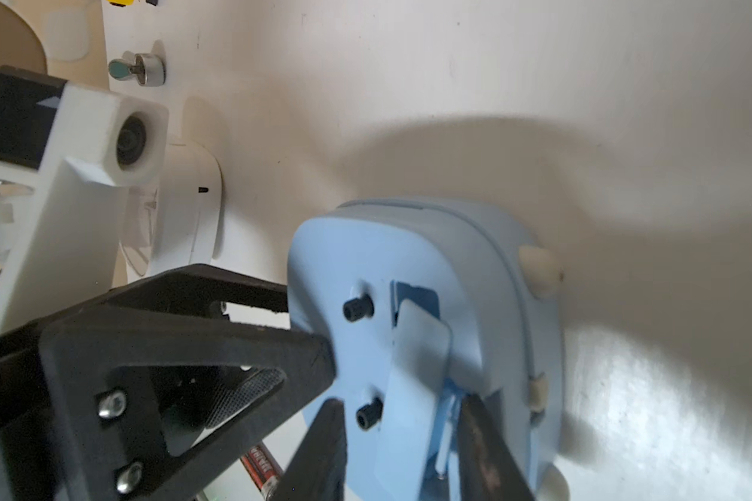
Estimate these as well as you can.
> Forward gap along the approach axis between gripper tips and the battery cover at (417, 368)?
0.010 meters
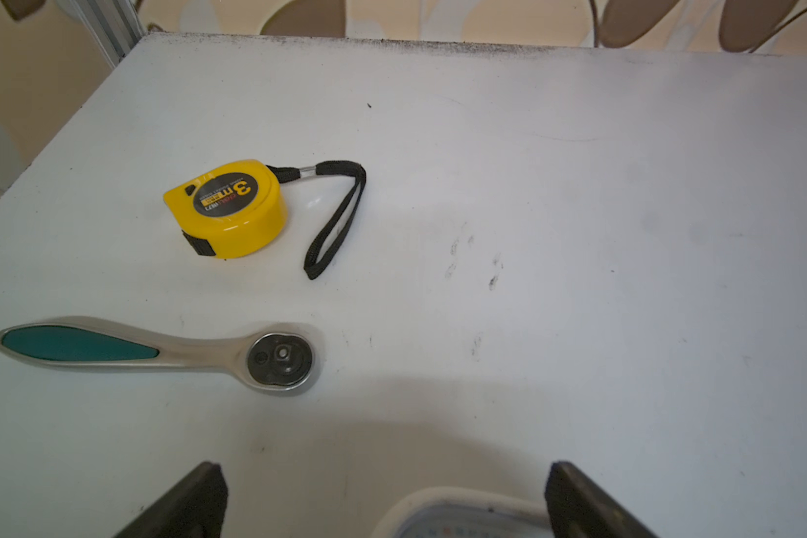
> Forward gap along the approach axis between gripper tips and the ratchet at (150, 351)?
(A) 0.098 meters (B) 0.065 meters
(B) 0.065 meters
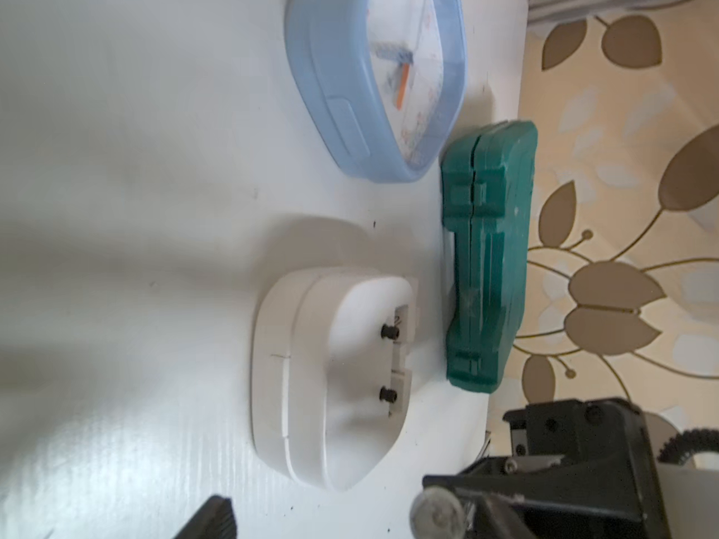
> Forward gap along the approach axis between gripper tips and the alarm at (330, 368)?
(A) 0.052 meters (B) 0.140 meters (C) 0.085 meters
(A) 0.052 meters
